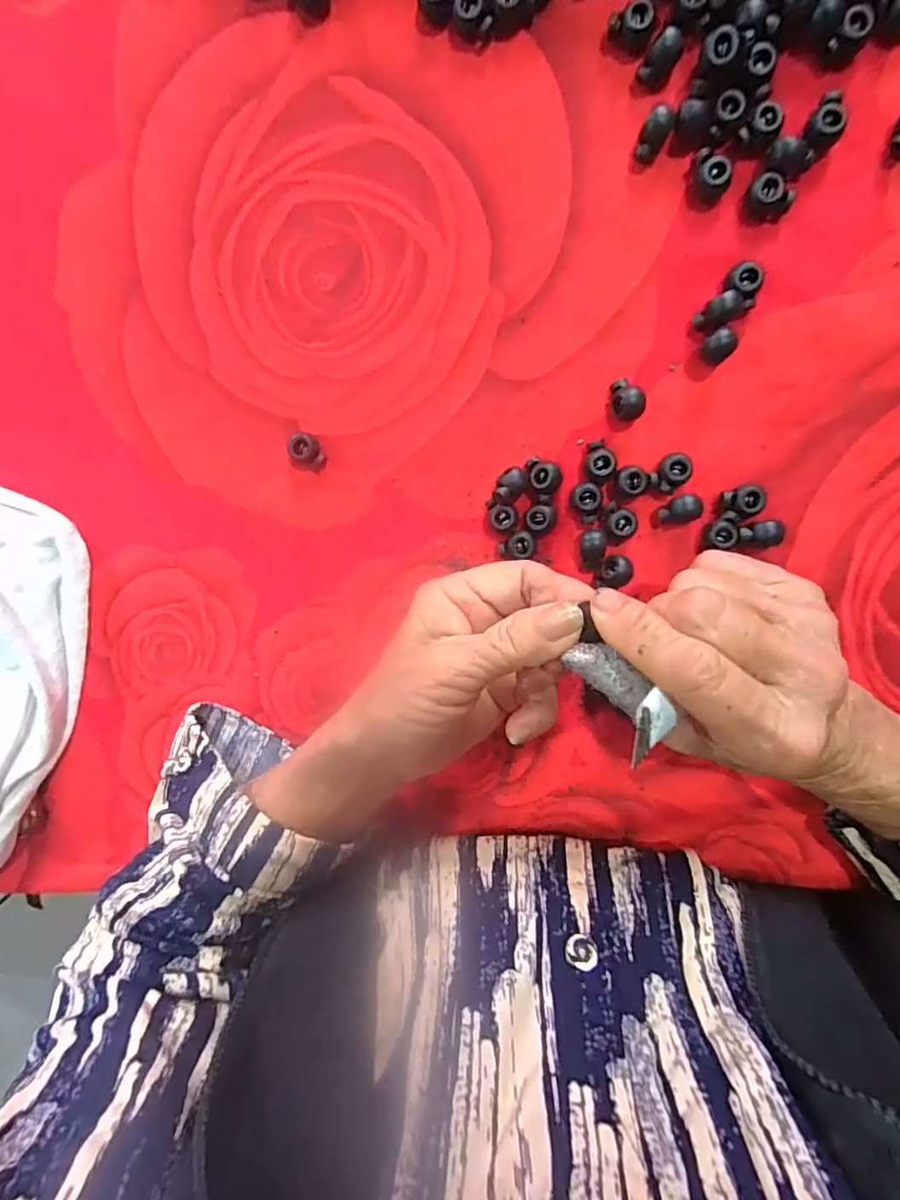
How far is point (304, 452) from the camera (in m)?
0.266
